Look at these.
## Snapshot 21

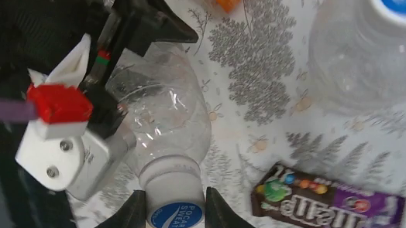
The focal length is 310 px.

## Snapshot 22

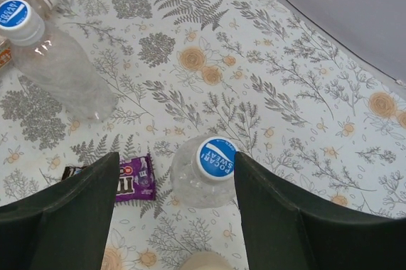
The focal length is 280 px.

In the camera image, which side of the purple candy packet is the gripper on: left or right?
Right
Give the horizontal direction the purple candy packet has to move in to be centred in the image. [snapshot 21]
Left
